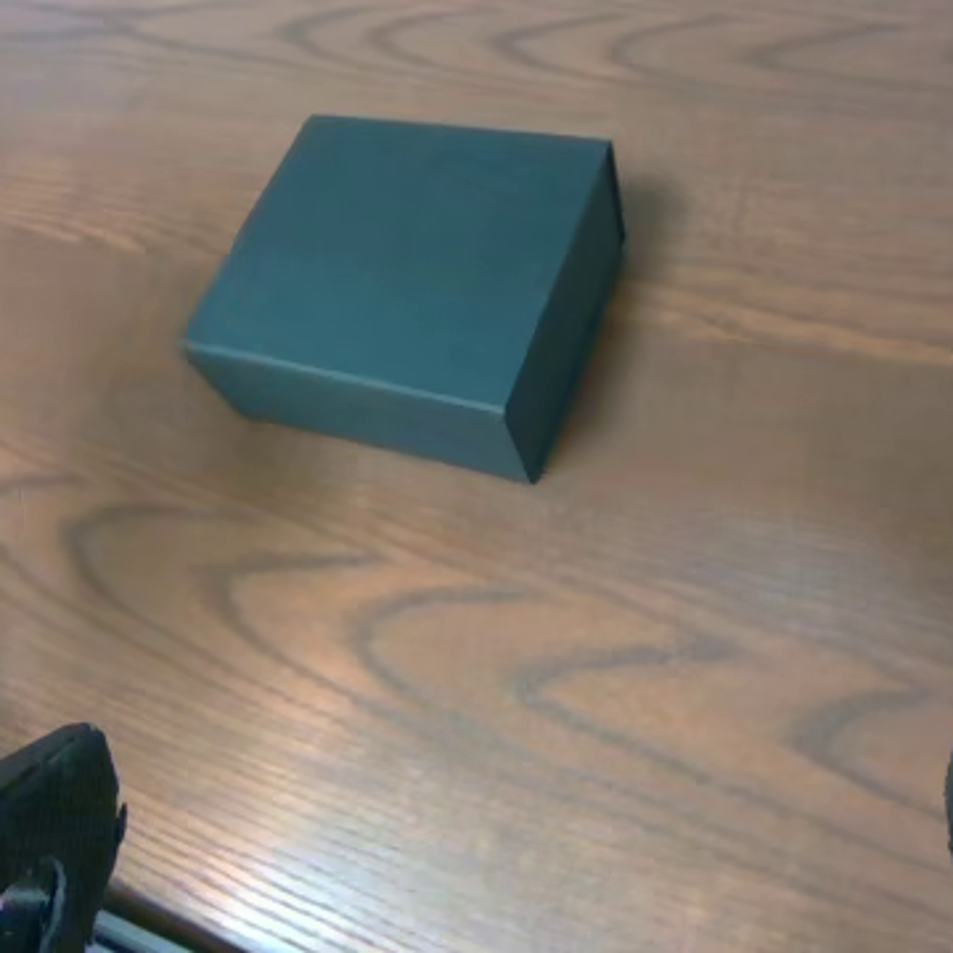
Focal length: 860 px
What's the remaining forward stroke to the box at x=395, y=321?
37.1 cm
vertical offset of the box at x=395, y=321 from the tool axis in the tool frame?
down 4.4 cm
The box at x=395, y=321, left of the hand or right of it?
left
